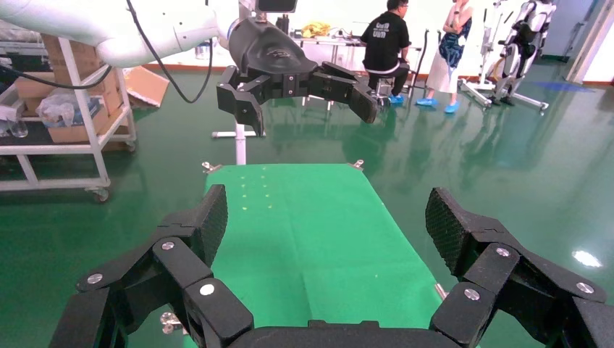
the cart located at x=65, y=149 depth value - 1.64 m
